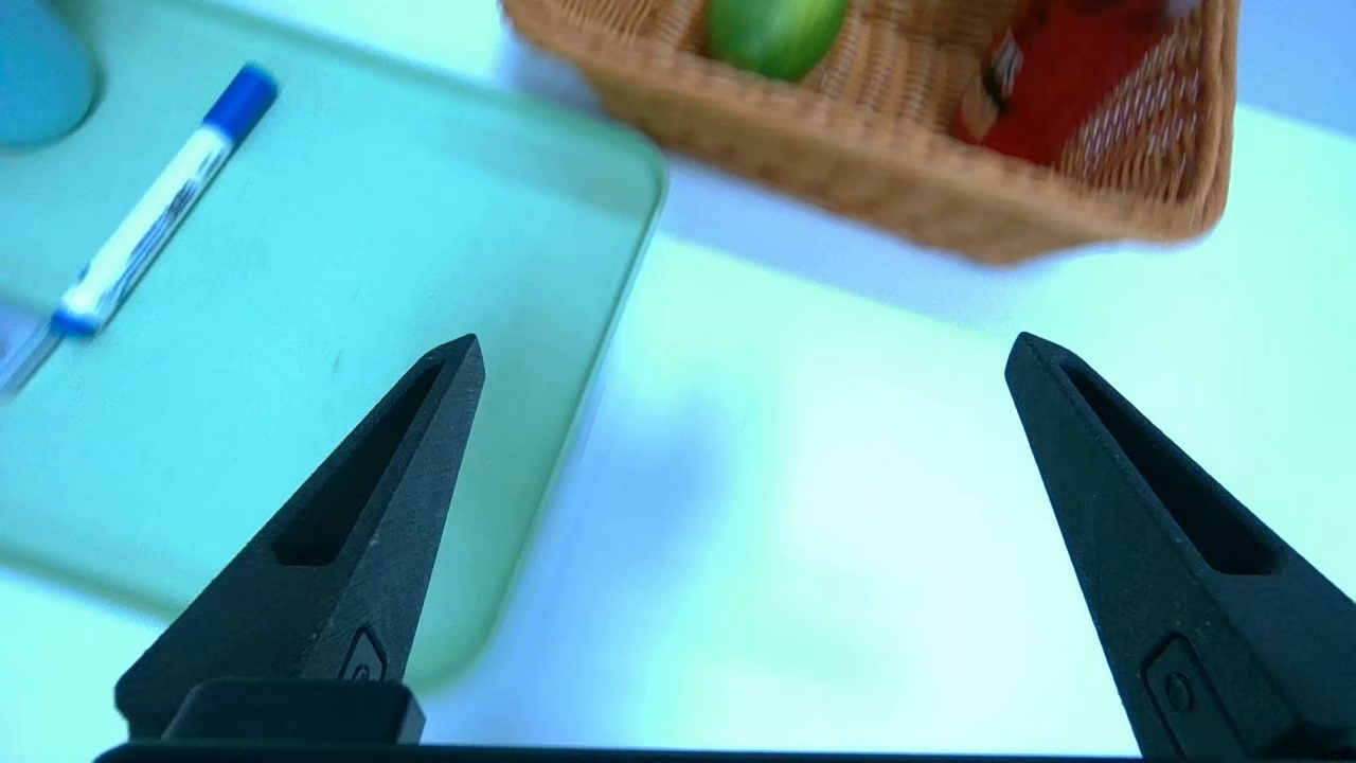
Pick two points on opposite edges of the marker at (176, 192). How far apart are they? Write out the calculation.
Physical span ~ 14.5 cm
Edges: (65, 334), (268, 75)
Span in pixels = sqrt((268 - 65)**2 + (334 - 75)**2) = 329 px
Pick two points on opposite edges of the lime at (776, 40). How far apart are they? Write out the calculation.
Physical span ~ 5.7 cm
Edges: (709, 40), (833, 40)
Span in pixels = 833 - 709 = 124 px
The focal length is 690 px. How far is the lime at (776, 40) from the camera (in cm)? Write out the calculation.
Depth = focal length * physical span / span in pixels = 690 * 5.7 / 124 = 31.7 cm
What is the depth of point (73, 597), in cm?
25.2
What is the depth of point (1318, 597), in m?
0.069
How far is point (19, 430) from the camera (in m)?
0.270
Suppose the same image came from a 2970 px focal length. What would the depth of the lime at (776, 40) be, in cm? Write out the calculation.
Depth = focal length * physical span / span in pixels = 2970 * 5.7 / 124 = 136.5 cm
